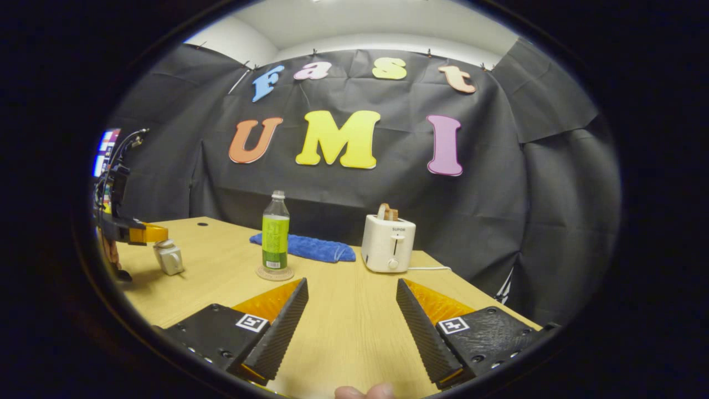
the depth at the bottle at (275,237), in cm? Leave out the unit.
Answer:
34.6
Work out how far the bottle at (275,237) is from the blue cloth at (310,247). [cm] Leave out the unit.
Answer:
22.6
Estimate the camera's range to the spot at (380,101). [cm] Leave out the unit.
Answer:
69.4
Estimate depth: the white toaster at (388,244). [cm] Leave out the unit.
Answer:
44.5
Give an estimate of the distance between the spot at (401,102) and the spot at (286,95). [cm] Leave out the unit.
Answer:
62.1
